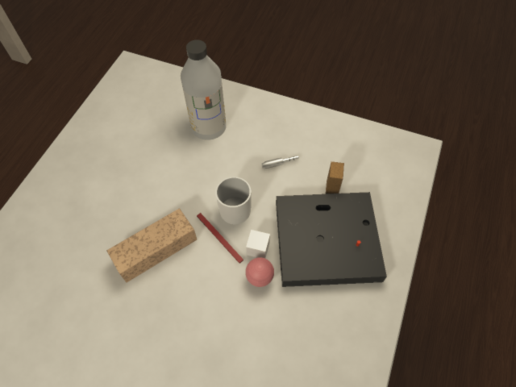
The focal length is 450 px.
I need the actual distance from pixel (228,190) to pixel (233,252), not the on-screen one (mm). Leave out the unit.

102

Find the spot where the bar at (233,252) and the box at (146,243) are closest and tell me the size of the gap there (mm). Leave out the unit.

21

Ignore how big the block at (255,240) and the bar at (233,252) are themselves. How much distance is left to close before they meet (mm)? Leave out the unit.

9

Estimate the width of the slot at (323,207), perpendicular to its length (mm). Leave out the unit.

11

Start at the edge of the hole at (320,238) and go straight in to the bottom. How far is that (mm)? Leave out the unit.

4

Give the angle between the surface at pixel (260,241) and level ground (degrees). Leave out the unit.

0

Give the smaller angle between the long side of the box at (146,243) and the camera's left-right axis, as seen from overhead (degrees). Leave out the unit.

35

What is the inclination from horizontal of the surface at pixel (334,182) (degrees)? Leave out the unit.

90

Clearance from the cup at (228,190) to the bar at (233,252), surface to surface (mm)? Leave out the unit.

21

